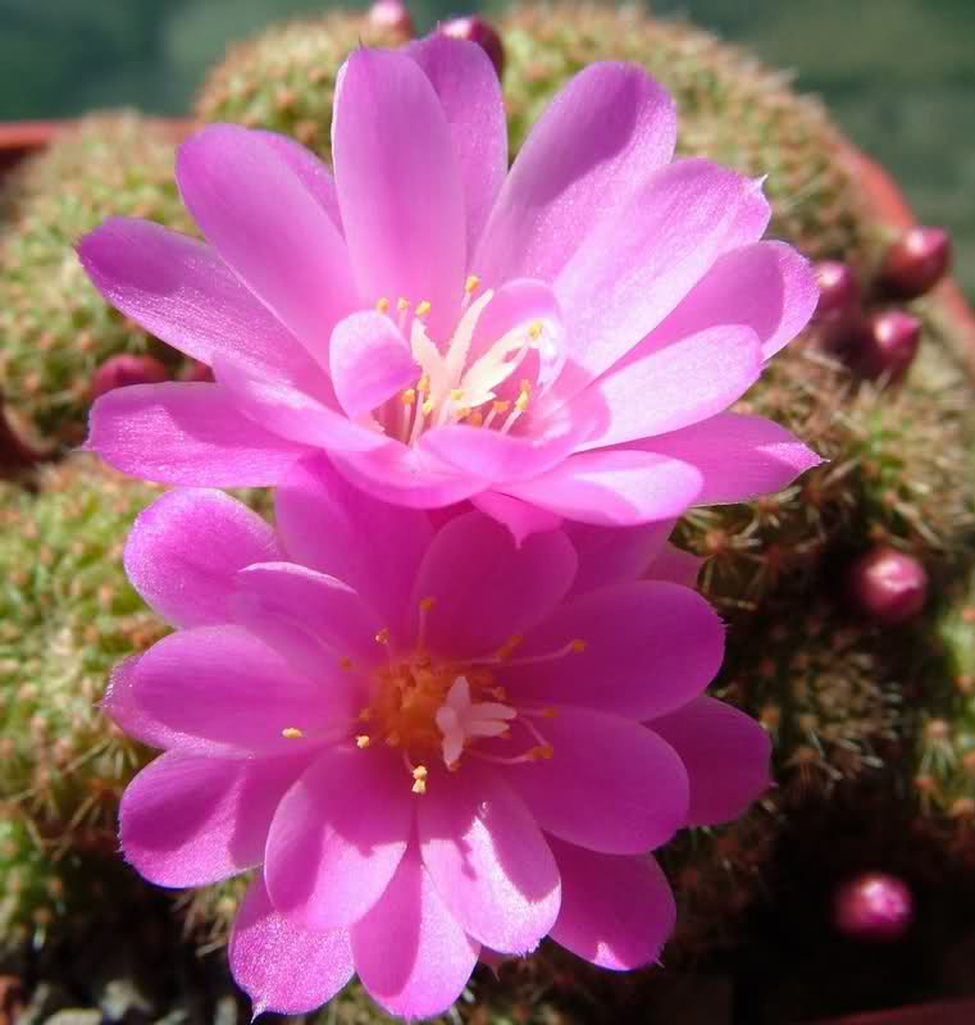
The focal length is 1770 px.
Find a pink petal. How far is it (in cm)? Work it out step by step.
Position in the image: (399, 185)
Opposite edges: (373, 51), (434, 336)
Size in pixels = sqrt((434 - 373)^2 + (336 - 51)^2) = 291 px
True size ≈ 1.6 cm
Distance from the camera = focal length * true size / size in pixels = 1770 * 1.6 / 291 = 9.7 cm
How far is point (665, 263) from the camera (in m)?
0.10
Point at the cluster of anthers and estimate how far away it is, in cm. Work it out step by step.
Position in the image: (449, 705)
Opposite edges: (282, 730), (554, 710)
Size in pixels = sqrt((554 - 282)^2 + (730 - 710)^2) = 273 px
True size ≈ 1.5 cm
Distance from the camera = focal length * true size / size in pixels = 1770 * 1.5 / 273 = 9.7 cm
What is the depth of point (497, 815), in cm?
9.6
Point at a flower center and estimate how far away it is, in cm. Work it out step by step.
Position in the image: (463, 370)
Opposite edges: (373, 414), (554, 328)
Size in pixels = sqrt((554 - 373)^2 + (414 - 328)^2) = 200 px
True size ≈ 1.1 cm
Distance from the camera = focal length * true size / size in pixels = 1770 * 1.1 / 200 = 9.7 cm
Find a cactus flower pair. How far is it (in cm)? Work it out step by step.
Position in the image: (441, 522)
Opposite edges: (387, 1006), (487, 60)
Size in pixels = sqrt((487 - 387)^2 + (1006 - 60)^2) = 951 px
True size ≈ 5.2 cm
Distance from the camera = focal length * true size / size in pixels = 1770 * 5.2 / 951 = 9.7 cm
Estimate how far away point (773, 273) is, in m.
0.10
